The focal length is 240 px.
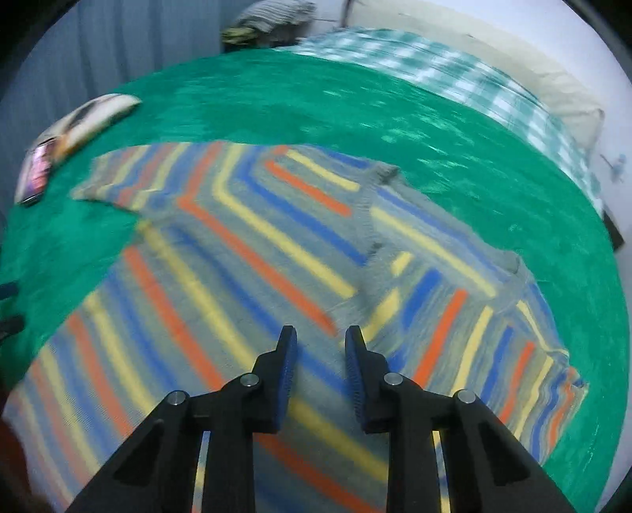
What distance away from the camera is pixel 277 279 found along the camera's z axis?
15.1 cm

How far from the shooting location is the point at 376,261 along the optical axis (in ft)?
0.528

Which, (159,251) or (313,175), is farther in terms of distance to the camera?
(313,175)

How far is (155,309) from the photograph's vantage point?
0.435ft

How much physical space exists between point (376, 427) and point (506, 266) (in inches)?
7.03

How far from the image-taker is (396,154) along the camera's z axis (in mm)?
241

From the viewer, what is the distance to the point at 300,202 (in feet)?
0.613

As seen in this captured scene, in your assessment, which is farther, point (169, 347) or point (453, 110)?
point (453, 110)

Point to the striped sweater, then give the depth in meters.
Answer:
(253,276), 0.150 meters

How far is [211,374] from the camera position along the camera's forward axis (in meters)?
0.118

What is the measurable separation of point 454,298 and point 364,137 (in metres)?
0.215

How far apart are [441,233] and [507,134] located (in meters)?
0.561

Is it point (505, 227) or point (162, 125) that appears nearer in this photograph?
point (505, 227)

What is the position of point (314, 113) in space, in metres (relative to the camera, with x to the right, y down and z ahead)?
(-0.006, -0.220, 0.290)

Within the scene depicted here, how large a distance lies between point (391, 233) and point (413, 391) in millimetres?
129

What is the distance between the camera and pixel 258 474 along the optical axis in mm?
91

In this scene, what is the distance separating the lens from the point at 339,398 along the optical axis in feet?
0.381

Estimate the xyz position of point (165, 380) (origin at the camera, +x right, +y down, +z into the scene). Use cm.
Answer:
(-9.0, 6.5, 11.1)
